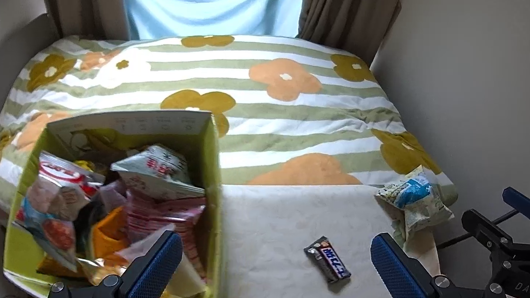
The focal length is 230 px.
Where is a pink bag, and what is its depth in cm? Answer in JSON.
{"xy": [161, 217], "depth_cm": 24.3}
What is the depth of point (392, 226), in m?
0.369
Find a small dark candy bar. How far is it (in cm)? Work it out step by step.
Pixel: (327, 264)
Edges: (318, 268), (338, 255)
Span in the image = sqrt((338 - 318)**2 + (268 - 255)**2) = 24 px
Physical span ~ 3.4 cm
Depth = focal length * physical span / span in the image = 230 * 3.4 / 24 = 32.6 cm
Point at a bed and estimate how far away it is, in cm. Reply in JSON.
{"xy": [277, 100], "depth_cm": 78.9}
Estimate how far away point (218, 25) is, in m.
1.165
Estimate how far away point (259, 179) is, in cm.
55.1
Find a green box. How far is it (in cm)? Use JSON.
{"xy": [217, 202], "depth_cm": 21.3}
